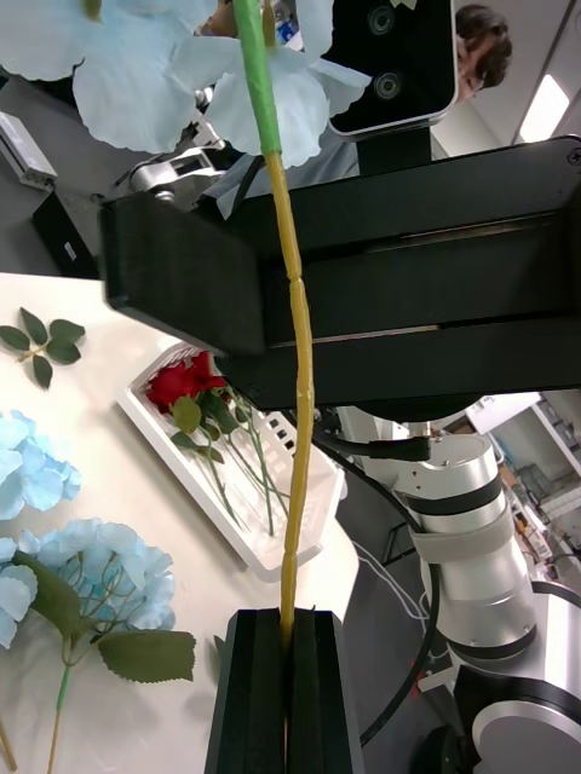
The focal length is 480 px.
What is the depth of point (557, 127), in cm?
408.2
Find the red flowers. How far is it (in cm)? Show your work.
Pixel: (182, 385)
Edge pixels: (148, 398), (210, 369)
Size in pixels = sqrt((210 - 148)^2 + (398 - 369)^2) = 68 px
True size: about 10.3 cm
Distance from the camera = focal length * true size / size in pixels = 480 * 10.3 / 68 = 72.7 cm
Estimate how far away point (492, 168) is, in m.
0.12
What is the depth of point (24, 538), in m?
0.38
